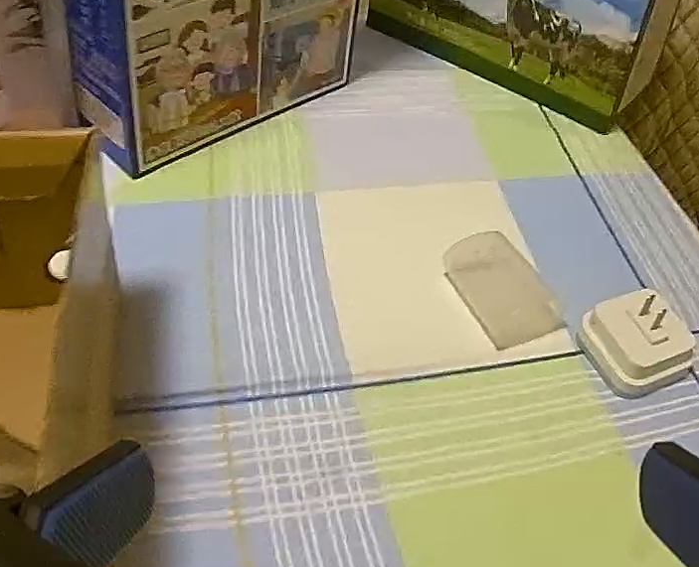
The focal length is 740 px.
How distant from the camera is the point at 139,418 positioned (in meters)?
0.397

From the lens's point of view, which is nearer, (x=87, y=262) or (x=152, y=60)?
(x=87, y=262)

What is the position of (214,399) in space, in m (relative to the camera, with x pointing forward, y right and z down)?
(0.411, -0.076, 0.065)

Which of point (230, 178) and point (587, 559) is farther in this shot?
point (230, 178)

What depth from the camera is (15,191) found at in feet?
1.216

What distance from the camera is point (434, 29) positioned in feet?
2.240

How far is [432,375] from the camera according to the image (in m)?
0.436

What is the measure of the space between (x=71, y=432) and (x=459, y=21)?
1.762ft

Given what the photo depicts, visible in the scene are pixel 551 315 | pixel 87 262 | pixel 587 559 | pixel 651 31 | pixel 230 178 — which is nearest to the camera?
pixel 87 262

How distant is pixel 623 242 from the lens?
1.761ft

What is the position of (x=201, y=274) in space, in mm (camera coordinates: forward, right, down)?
(476, -96, -6)

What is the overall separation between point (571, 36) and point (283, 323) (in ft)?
1.183

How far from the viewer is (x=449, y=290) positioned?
1.593 ft

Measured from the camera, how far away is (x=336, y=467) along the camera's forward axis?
38.8cm

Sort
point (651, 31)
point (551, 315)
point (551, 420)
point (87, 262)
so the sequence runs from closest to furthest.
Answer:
1. point (87, 262)
2. point (551, 420)
3. point (551, 315)
4. point (651, 31)

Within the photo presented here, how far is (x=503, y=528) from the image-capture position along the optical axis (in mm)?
368

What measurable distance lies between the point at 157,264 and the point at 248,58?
0.578 feet

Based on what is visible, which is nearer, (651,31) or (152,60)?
(152,60)

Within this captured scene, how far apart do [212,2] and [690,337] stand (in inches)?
15.38

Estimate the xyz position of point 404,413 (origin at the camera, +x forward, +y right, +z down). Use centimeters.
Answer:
(41.6, 3.1, 7.4)

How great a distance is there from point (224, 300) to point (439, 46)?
14.52 inches

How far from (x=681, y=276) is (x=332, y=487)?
12.27 inches

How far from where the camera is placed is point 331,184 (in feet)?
1.809
